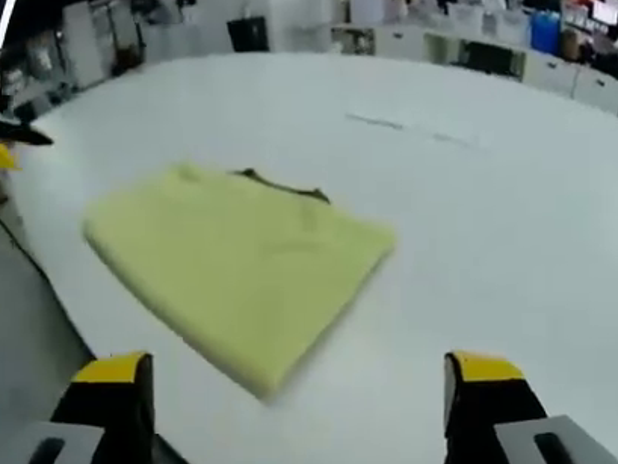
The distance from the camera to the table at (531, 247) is 0.300 m.
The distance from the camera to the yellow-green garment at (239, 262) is 0.315 m.
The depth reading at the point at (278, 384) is 0.224 m.
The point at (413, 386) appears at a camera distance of 0.212 m.
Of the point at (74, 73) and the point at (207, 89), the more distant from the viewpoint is the point at (74, 73).
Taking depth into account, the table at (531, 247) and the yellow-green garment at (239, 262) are 0.320 m apart.
